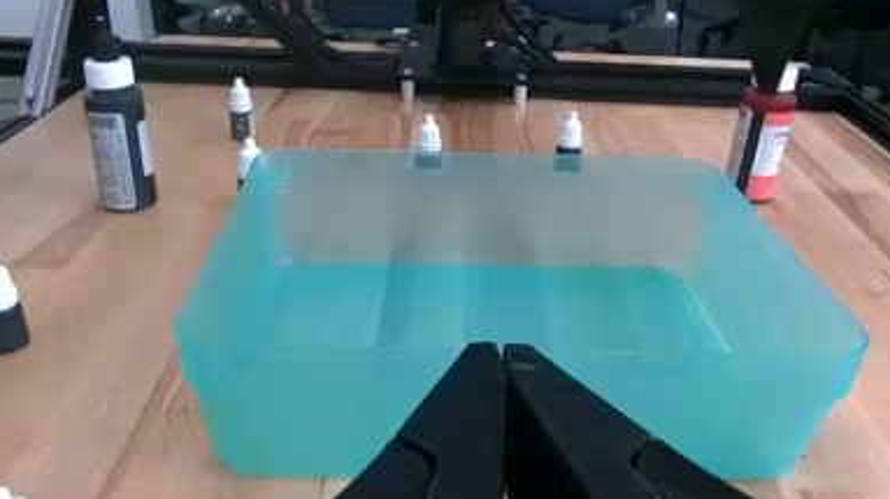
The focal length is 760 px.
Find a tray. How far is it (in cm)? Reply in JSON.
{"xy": [517, 321], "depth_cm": 39.2}
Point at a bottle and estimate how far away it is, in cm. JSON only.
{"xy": [761, 138], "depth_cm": 49.7}
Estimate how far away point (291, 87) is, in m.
0.750
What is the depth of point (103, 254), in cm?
44.4
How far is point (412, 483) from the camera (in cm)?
6.5
